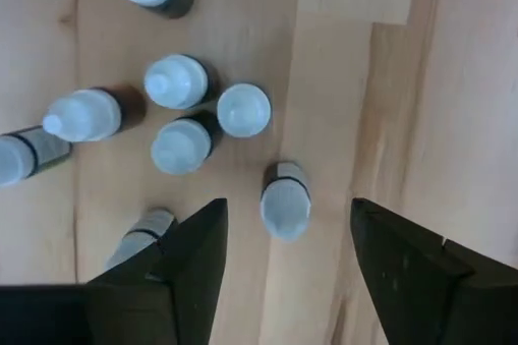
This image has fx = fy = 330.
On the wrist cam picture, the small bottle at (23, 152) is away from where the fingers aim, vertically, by 0.016 meters up.
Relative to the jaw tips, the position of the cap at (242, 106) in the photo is higher.
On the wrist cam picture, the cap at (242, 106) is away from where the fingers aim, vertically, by 0.035 meters up.
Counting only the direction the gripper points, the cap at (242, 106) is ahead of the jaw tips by 0.006 meters.
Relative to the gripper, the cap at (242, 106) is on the left.
